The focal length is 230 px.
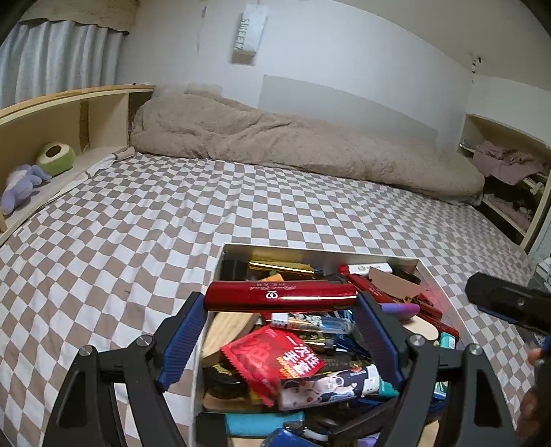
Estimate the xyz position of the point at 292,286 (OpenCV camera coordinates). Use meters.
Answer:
(0.009, 0.033, 0.114)

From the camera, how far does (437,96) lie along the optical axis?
1.00 m

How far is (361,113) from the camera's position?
109.3 cm

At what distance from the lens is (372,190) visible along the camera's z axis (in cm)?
87.3

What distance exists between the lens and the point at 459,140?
113.9cm

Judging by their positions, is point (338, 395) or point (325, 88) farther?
point (325, 88)

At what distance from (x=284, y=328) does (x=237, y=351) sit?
50 millimetres

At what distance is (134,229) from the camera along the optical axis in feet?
1.36

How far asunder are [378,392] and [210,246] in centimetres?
38.0

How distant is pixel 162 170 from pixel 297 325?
708 millimetres

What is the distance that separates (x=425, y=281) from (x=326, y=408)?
25.6 centimetres

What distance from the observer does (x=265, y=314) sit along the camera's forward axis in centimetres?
20.1

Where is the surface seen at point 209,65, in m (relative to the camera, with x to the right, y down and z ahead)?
(-0.344, -0.831, 0.929)

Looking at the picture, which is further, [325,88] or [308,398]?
[325,88]

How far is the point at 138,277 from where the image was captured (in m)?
0.31

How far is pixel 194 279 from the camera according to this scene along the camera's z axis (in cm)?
34.6

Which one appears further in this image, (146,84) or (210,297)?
(146,84)
